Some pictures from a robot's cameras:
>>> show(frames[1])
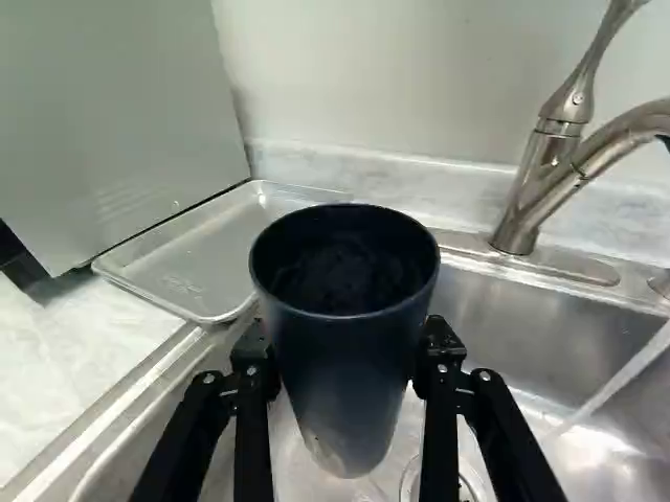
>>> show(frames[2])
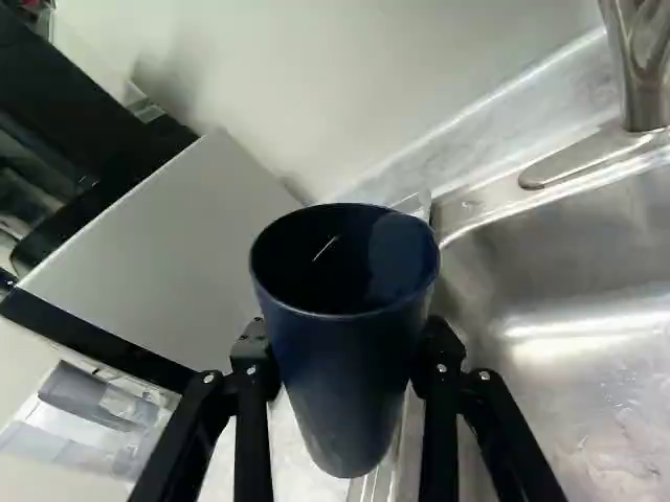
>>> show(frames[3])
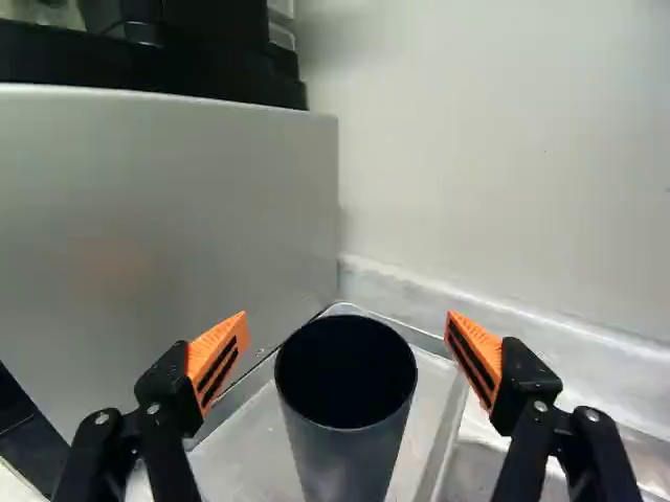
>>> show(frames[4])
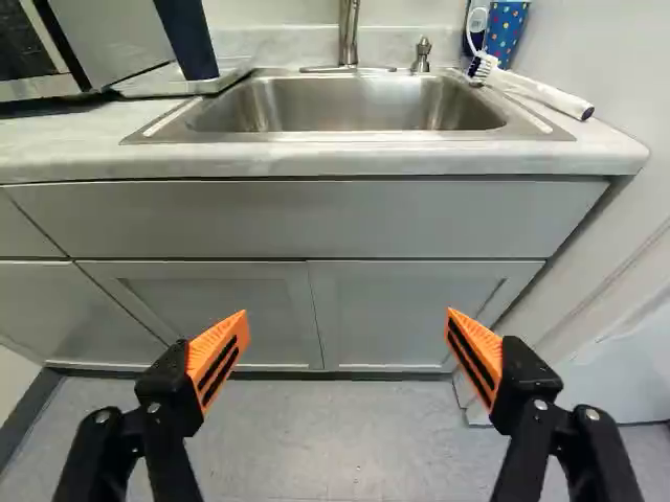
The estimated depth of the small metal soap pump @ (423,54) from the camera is 70 centimetres.
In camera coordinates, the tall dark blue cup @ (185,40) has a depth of 46 centimetres.
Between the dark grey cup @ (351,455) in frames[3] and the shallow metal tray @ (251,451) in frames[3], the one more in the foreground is the dark grey cup.
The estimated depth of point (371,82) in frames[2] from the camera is 38 centimetres.
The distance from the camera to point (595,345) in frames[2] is 33 centimetres.
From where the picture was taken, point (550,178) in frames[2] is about 29 centimetres away.
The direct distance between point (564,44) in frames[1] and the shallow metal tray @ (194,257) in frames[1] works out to 55 centimetres.
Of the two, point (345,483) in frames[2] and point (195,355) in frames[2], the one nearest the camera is point (345,483) in frames[2].
